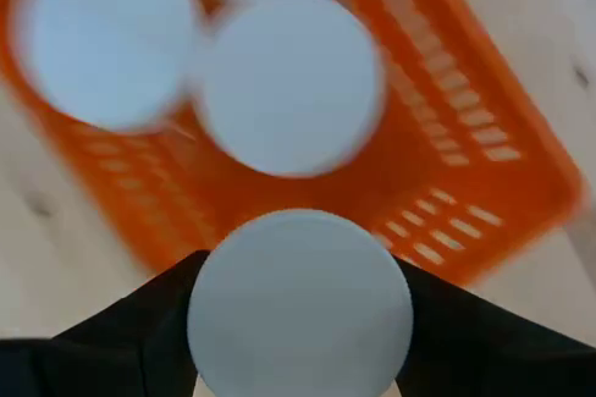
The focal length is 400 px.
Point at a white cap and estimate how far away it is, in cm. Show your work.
Position in the image: (301, 316)
Edge pixels: (188, 312), (412, 312)
Span in the image = 412 - 188 = 224 px
Real span ~ 4.4 cm
Distance from the camera = focal length * real span / span in the image = 400 * 4.4 / 224 = 7.9 cm
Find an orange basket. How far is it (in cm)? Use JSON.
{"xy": [458, 183], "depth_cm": 14.8}
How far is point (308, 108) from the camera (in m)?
0.10
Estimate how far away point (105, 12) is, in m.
0.10
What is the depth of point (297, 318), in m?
0.08
